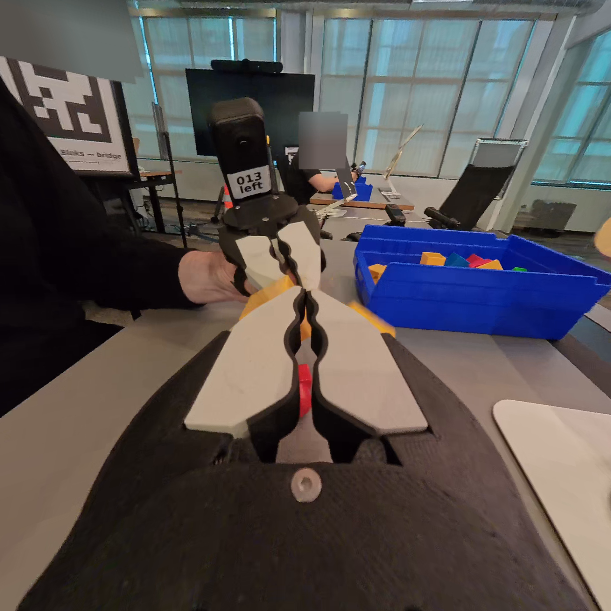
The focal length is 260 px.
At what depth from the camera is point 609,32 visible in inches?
129.36

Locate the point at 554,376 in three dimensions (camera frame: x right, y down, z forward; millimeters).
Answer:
(294, 83, 302)

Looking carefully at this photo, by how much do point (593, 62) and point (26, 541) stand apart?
20.713 ft

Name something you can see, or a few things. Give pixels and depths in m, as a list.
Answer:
- matte grey tabletop [99, 363]: 0.279 m
- dark wall-mounted screen [290, 95]: 3.268 m
- black chair [473, 195]: 1.165 m

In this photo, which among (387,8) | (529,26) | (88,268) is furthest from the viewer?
(529,26)

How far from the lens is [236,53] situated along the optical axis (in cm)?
413.7

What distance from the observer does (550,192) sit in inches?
165.87

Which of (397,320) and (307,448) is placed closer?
(307,448)

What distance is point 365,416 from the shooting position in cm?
6.7

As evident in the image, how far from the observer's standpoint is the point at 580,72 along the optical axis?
349.9cm

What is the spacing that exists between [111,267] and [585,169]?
20.945 feet

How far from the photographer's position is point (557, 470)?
20.2 cm

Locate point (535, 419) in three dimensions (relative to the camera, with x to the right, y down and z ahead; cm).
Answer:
(21.8, 10.8, 24.3)

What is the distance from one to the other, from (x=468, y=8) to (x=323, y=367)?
17.026 ft

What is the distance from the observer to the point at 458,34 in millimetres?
3739

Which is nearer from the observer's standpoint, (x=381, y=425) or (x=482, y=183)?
(x=381, y=425)

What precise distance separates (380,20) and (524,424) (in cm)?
565.0

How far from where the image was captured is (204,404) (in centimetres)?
7.0
